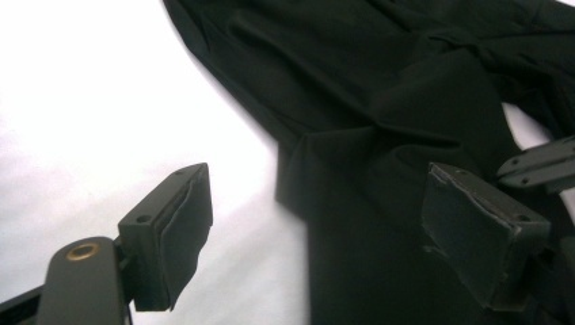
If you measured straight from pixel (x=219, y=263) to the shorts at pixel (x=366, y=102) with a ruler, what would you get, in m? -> It comes to 0.138 m.
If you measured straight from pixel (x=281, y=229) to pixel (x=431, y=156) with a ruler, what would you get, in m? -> It comes to 0.108 m.
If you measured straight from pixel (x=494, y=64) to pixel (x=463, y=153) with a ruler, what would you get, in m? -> It comes to 0.106 m.
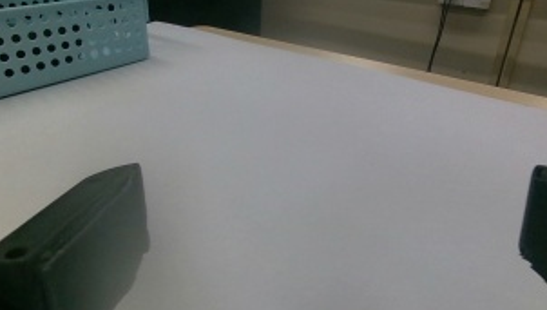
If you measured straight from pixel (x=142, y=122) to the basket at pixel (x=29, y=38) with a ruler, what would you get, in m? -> It comes to 0.160 m.
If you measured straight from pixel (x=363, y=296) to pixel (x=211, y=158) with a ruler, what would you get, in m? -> It comes to 0.161 m.
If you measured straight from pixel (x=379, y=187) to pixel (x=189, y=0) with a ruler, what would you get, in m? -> It comes to 1.102 m.
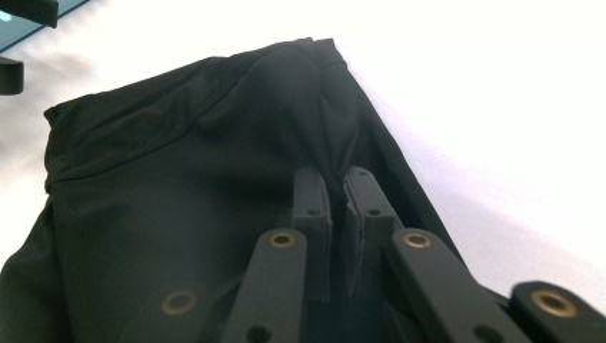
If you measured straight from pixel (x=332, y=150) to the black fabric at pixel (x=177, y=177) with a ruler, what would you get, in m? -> It comes to 0.086 m.
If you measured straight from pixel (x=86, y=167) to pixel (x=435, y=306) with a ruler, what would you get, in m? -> It comes to 0.200 m.
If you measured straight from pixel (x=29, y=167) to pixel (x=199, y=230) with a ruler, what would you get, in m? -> It comes to 0.151 m.
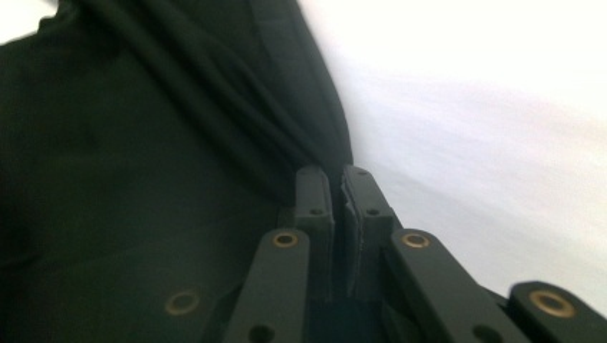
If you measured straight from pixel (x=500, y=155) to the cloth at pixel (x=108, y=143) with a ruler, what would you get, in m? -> It comes to 0.197 m.
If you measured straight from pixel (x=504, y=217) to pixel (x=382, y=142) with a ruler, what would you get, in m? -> It comes to 0.059 m.
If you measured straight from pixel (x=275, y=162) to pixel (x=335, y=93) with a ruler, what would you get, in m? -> It comes to 0.047 m.
